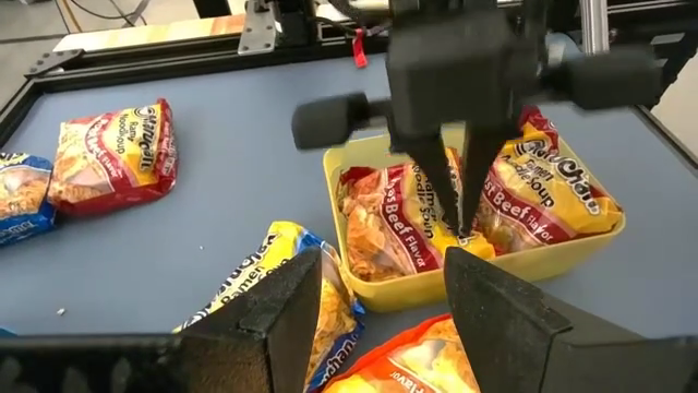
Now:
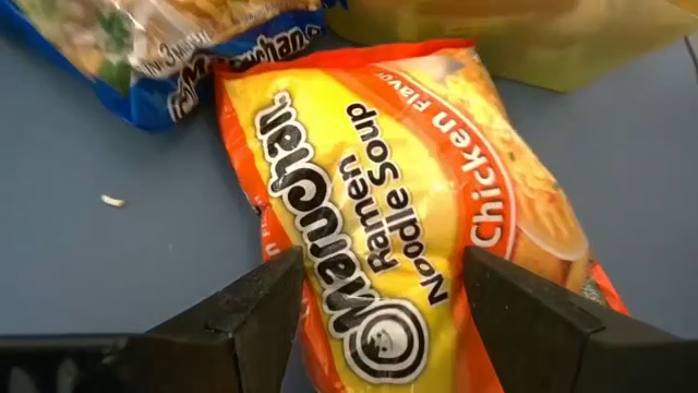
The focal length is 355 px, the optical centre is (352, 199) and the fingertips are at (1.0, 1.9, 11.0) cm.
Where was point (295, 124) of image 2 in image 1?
out of view
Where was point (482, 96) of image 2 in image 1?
[456, 370]
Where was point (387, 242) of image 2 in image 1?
out of view
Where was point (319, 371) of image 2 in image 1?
out of view
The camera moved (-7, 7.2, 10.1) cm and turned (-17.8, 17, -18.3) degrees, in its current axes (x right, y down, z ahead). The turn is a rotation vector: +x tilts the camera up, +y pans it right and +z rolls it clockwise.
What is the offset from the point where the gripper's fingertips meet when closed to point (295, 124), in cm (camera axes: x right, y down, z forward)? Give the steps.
Match in image 1: out of view, so can't triangulate
Depth by eye ≈ 10.4 cm
Right of the camera = (x - centre x) · depth / focal length = (295 - 352) · 10.4 / 355 = -1.7 cm
Down from the camera = (y - centre y) · depth / focal length = (124 - 199) · 10.4 / 355 = -2.2 cm
From the fingertips = (right, down, depth) - fingertips = (-1.7, -2.2, 10.4) - (1.0, 1.9, 11.0) = (-2.7, -4.1, -0.6) cm
Would the fingertips close on that exact spot? no
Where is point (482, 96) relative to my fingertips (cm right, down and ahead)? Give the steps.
Match in image 1: (456, 370)
Lens distortion: small
With the camera's turn undone = (456, 370) rotated by (17.8, -17, 18.3) degrees = (309, 252)
Parallax in x = 309 - 482 = -173 px
Pixels from centre = 309 - 352 = -43 px
Depth = (focal length · move right - pixels from centre · move ahead) / parallax = (355 · (-7) - (-43) · 10.1) / (-173) = (-2485 - (-434.3)) / (-173) = -2050.7 / (-173) = 11.9 cm
Right of the camera = (x - centre x) · depth / focal length = (482 - 352) · 11.9 / 355 = 4.4 cm
Down from the camera = (y - centre y) · depth / focal length = (96 - 199) · 11.9 / 355 = -3.5 cm
From the fingertips = (right, down, depth) - fingertips = (4.4, -3.5, 11.9) - (1.0, 1.9, 11.0) = (3.4, -5.4, 0.9) cm
Would the fingertips close on that exact spot? no
